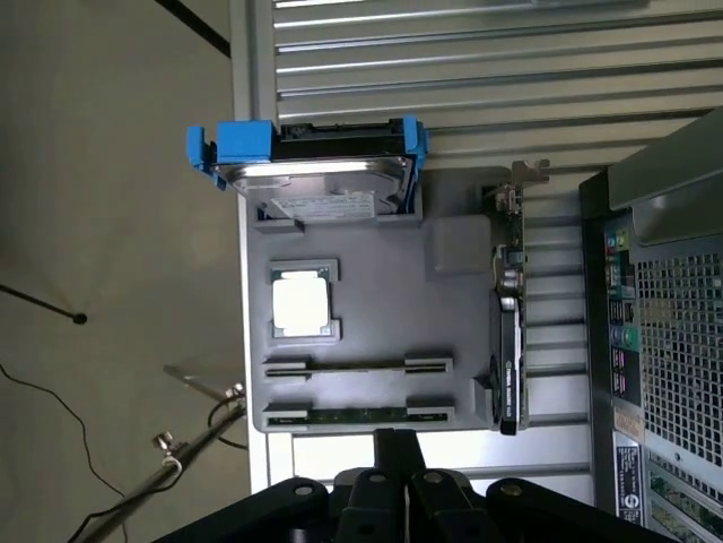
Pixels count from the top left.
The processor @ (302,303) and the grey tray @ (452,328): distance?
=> Approximately 4.7 in
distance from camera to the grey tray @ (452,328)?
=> Approximately 13.9 in
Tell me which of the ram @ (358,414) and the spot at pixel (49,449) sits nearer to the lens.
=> The ram @ (358,414)
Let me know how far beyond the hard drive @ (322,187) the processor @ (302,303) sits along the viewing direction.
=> Approximately 4.0 in
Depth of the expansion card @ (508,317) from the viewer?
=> Approximately 10.9 in
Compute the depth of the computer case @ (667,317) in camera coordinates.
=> Approximately 10.5 in
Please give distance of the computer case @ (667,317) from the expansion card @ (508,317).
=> Approximately 3.7 in
